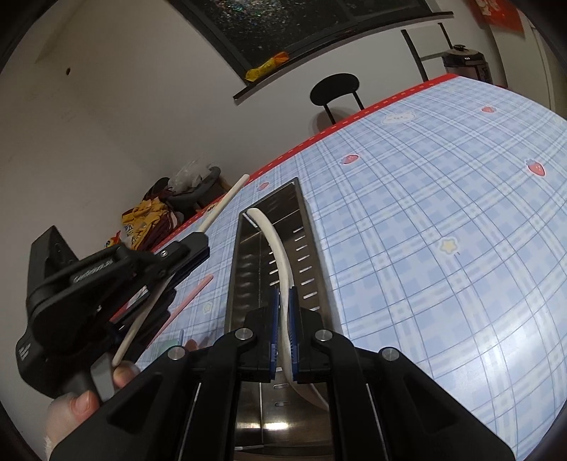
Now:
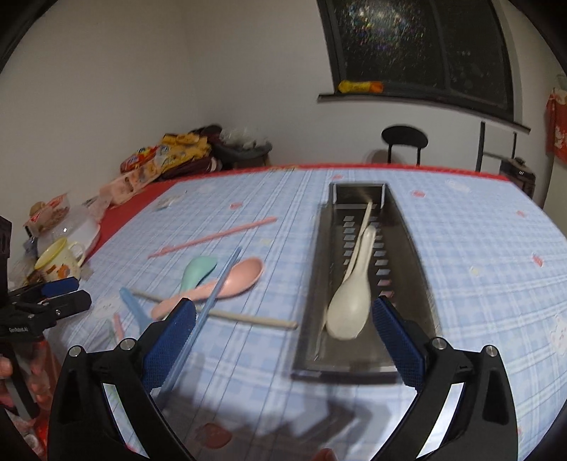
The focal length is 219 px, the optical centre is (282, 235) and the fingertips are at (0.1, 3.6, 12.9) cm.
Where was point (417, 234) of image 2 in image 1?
[354, 224]
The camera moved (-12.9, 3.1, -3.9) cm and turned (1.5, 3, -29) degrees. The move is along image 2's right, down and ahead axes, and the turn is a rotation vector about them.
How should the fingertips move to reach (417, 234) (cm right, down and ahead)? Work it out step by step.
Same point in image 1: (354, 224)
Lens distortion: too large to triangulate
Estimated depth ≈ 26.1 cm
Right of the camera ≈ 18.9 cm
Down from the camera ≈ -0.1 cm
From the fingertips = (right, down, depth) - fingertips = (18.9, -0.1, 26.1) - (0.1, 3.6, 12.9) = (18.8, -3.7, 13.2) cm
Would the fingertips close on that exact spot? no
